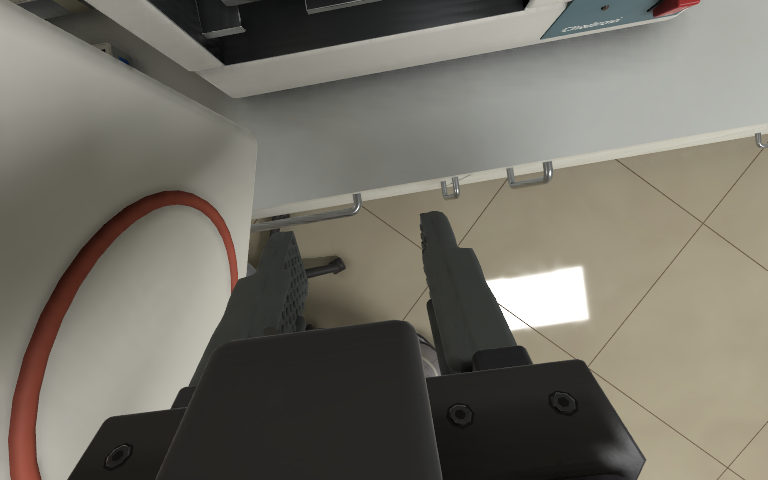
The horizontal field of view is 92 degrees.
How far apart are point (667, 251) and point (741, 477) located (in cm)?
85.9

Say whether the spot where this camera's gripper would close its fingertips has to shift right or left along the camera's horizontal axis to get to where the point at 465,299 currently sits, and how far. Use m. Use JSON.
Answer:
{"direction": "right", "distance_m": 0.032}

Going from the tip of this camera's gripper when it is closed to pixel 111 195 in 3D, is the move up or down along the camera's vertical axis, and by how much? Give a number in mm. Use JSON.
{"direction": "up", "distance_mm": 23}

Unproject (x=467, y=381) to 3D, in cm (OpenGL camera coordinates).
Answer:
(1.6, -2.7, -7.0)

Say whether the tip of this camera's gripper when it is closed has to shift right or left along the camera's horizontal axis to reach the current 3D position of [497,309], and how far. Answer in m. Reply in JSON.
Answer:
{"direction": "right", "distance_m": 0.040}

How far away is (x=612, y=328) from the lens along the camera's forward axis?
128.1cm

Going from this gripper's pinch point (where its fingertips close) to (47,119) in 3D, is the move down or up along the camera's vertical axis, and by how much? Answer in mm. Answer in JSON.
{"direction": "up", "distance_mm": 45}

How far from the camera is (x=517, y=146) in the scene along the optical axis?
384mm

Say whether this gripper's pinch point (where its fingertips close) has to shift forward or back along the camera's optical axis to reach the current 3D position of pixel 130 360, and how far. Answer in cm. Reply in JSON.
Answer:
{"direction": "forward", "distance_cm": 2.5}

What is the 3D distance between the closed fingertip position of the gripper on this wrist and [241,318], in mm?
62

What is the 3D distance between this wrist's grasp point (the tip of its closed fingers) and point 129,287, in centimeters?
11.4

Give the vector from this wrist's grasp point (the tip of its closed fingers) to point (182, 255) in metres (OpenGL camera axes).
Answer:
(-0.109, -0.005, -0.060)

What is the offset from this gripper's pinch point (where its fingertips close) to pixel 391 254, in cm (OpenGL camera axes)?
(3.6, -4.6, -112.5)

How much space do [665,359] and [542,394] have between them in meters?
1.591

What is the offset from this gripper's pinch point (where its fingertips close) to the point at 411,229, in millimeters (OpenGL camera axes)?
(104, 40, -1116)

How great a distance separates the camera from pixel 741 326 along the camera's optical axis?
1267 mm

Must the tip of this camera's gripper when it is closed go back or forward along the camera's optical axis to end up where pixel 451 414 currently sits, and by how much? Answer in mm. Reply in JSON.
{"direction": "back", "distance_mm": 94}

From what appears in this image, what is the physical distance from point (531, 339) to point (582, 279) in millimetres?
270

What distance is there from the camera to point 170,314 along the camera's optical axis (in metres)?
0.213

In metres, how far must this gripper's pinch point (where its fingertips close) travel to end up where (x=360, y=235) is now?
1.126
